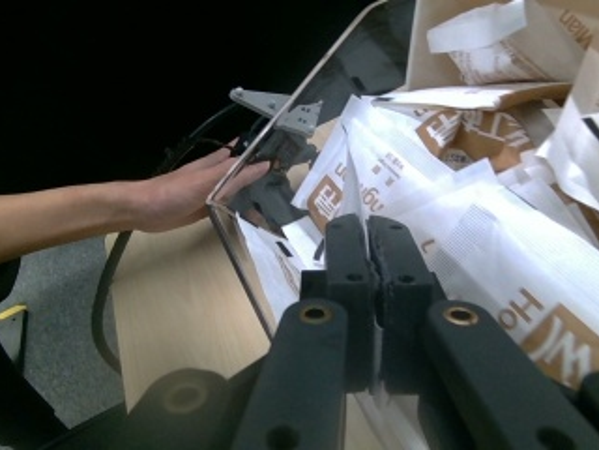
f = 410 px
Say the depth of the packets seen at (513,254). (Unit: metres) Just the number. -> 0.092
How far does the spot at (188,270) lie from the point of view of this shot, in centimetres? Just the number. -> 43.1
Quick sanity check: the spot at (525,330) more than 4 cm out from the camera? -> yes
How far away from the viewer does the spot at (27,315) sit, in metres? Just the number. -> 1.554
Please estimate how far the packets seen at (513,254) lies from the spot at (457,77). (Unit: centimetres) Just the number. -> 8.8
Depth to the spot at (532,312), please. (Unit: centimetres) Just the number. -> 8.6
